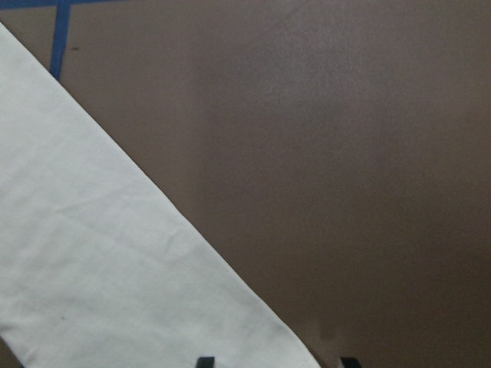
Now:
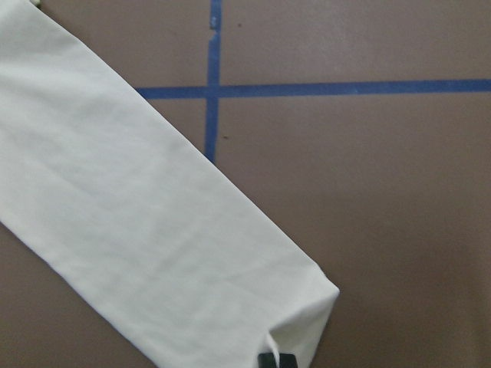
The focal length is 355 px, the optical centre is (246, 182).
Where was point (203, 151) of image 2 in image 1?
[48, 65]
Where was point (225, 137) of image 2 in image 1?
[76, 48]
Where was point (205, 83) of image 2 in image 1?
out of view
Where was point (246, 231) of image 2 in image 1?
[87, 157]
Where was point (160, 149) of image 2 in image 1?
[1, 64]
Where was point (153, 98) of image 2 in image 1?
out of view
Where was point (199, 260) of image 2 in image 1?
[32, 190]
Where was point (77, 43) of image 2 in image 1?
out of view
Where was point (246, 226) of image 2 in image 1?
[88, 151]
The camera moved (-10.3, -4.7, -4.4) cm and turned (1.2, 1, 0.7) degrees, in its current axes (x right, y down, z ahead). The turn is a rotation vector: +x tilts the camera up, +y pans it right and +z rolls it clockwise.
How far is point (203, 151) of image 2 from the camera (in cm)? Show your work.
Same point in image 1: (48, 65)
Lens distortion: small
Without the rotation = (48, 65) rotated by (-1.2, -1, -0.7) degrees = (40, 75)
Shift in x = 40 - 203 = -163 px
Pixels from centre = 40 - 246 = -206 px
Depth = (focal length * move right - pixels from centre * move ahead) / shift = (355 * (-10.3) - (-206) * (-4.4)) / (-163) = (-3656.5 - 906.4) / (-163) = -4562.9 / (-163) = 28.0 cm
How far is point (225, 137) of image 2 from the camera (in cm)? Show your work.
Same point in image 1: (76, 48)
Lens distortion: small
Without the rotation = (76, 48) rotated by (-1.2, -1, -0.7) degrees = (68, 57)
Shift in x = 68 - 225 = -157 px
Pixels from centre = 68 - 246 = -178 px
Depth = (focal length * move right - pixels from centre * move ahead) / shift = (355 * (-10.3) - (-178) * (-4.4)) / (-157) = (-3656.5 - 783.2) / (-157) = -4439.7 / (-157) = 28.3 cm
